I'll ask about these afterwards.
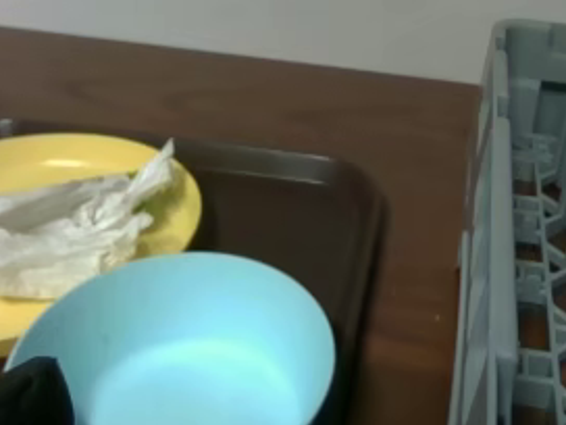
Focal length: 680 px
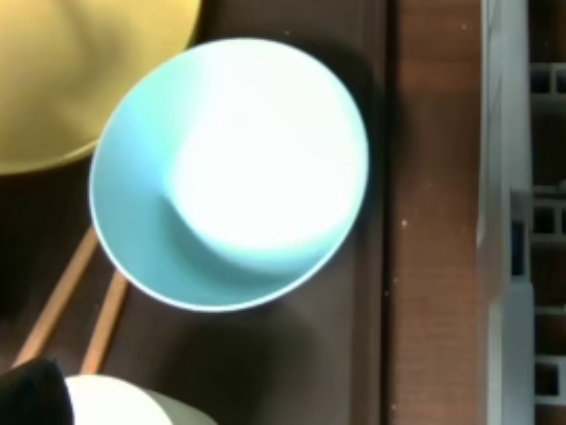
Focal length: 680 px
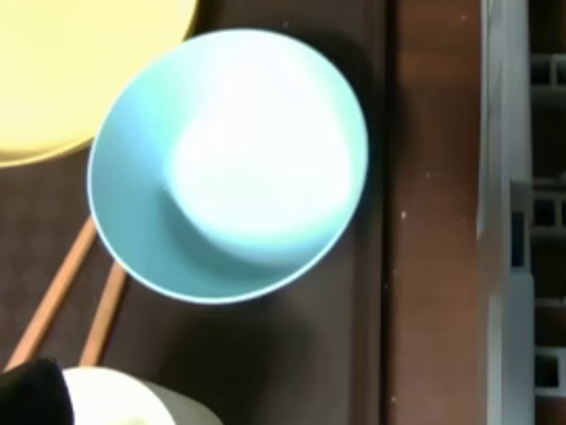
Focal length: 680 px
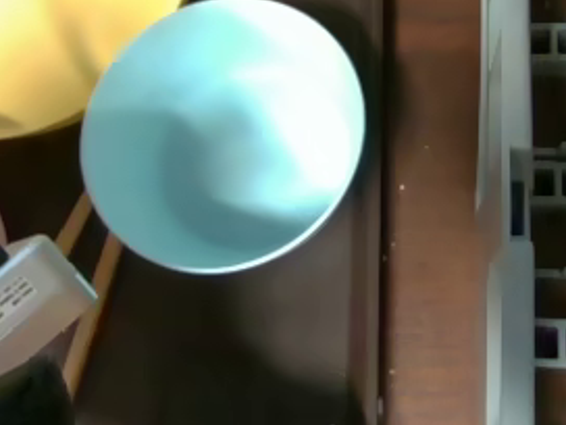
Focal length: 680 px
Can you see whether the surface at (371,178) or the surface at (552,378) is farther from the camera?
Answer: The surface at (371,178).
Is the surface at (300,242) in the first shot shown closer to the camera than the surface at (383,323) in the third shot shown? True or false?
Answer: False.
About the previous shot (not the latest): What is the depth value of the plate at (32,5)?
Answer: 389 mm.
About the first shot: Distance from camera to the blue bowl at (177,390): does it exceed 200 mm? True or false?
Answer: True.
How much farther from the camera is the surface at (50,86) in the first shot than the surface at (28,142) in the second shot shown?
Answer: 202 mm.
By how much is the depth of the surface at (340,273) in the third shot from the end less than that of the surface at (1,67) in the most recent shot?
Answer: 57 mm.
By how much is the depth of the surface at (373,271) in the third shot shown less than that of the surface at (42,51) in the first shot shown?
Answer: 326 mm.
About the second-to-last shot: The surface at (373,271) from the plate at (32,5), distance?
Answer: 242 mm.
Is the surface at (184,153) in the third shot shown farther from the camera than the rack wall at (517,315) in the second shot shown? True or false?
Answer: True.
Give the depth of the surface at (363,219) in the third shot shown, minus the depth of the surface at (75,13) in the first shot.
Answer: -345 mm.
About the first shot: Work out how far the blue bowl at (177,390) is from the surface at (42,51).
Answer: 427 mm.
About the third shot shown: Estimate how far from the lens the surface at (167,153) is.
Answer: 325 mm.
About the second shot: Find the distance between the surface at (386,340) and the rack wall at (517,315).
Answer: 107 mm.
